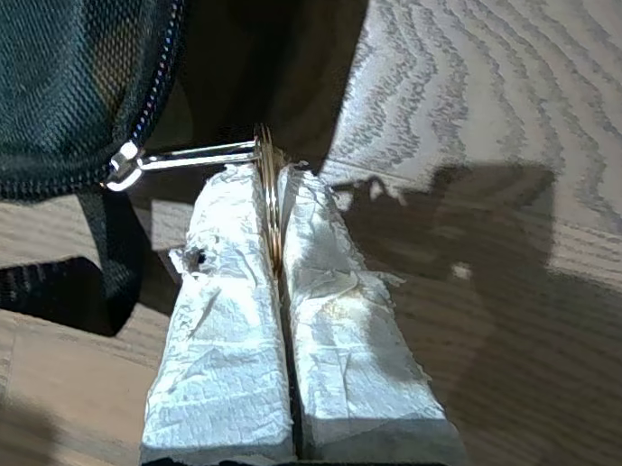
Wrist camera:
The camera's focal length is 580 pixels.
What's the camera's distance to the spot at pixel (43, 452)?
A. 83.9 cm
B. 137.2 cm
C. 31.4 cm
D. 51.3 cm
C. 31.4 cm

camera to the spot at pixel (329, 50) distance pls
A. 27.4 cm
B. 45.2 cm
A. 27.4 cm

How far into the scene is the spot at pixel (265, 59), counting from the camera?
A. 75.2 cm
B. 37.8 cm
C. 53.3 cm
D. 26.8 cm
D. 26.8 cm

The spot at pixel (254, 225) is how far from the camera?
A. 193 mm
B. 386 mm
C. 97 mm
C. 97 mm

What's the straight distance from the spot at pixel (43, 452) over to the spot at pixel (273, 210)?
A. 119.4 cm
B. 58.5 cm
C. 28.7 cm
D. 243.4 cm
C. 28.7 cm

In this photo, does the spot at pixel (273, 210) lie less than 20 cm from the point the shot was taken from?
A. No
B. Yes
B. Yes

